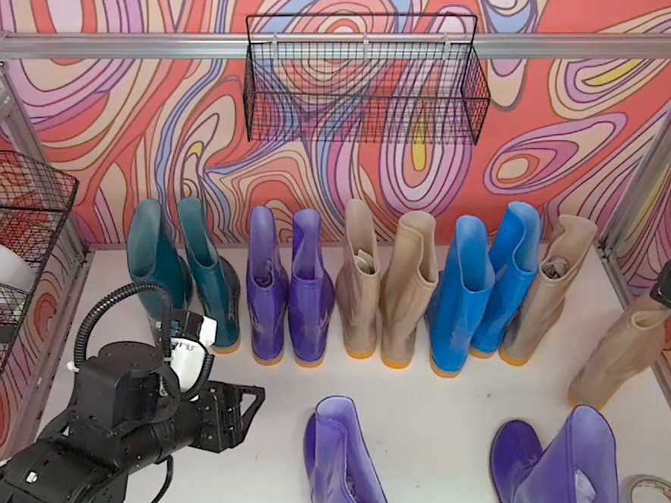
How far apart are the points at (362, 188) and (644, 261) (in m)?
0.60
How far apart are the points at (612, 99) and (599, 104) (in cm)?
2.3
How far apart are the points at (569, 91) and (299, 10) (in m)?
0.51
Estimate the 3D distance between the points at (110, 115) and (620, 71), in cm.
91.3
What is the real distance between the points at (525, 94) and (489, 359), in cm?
48.8
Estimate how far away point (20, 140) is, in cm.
101.0
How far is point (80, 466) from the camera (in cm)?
45.2
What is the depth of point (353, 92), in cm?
99.8
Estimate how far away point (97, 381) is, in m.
0.47
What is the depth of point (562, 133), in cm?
105.3
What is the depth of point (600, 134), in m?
1.06
